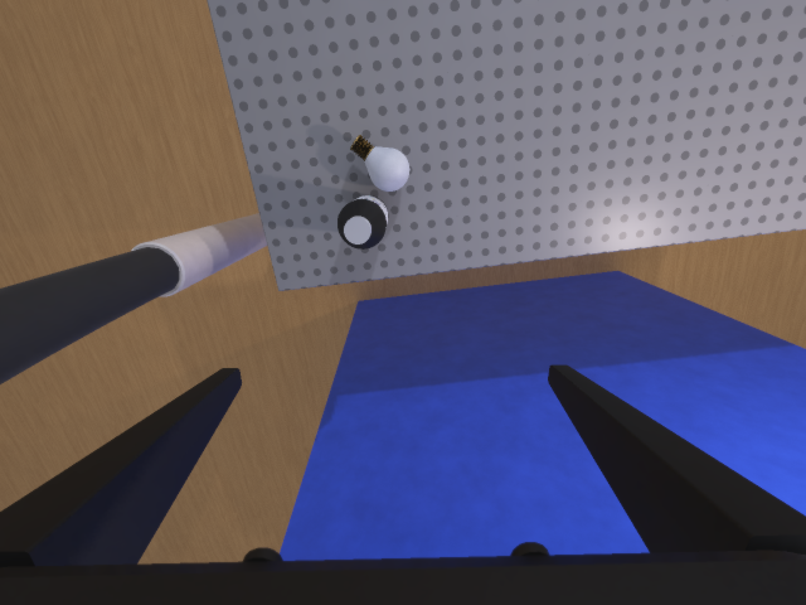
lateral correction for the bulb = left
the bottle fingertip range (cm) = 29.5
the bulb forward separation from the jaw tips along the gripper's axis (cm) = 40.8
